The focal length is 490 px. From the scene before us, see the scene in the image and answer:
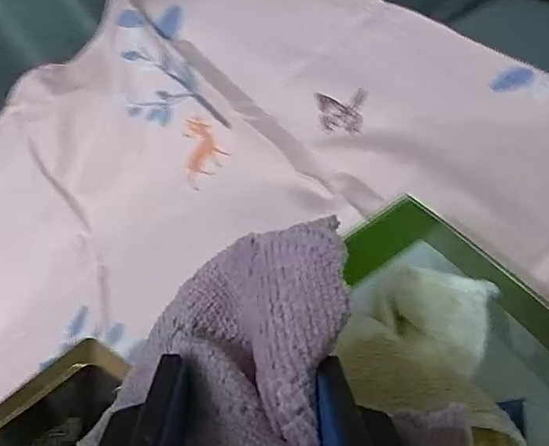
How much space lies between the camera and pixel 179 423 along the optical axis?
0.10m

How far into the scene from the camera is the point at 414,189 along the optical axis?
1.189 feet

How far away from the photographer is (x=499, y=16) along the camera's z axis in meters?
0.54

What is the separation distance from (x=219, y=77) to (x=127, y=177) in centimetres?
16.5

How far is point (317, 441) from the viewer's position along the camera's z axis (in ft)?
0.32

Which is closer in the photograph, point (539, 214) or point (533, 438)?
point (533, 438)

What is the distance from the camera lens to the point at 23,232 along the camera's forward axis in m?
0.58

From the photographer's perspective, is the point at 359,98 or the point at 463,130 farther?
the point at 359,98

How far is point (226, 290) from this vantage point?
0.408 ft

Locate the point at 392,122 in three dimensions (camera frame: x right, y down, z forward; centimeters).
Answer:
(10.8, -9.3, 43.0)

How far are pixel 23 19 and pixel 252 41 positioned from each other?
2.104ft

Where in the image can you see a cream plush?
[416, 333]

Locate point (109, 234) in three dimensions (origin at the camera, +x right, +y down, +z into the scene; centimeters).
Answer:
(-19.6, 1.3, 55.5)

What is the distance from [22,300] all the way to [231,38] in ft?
1.40

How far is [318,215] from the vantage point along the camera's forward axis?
1.300ft

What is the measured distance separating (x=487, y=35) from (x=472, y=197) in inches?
11.86

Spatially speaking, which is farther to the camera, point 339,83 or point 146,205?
point 146,205

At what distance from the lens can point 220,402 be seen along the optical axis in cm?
10.2
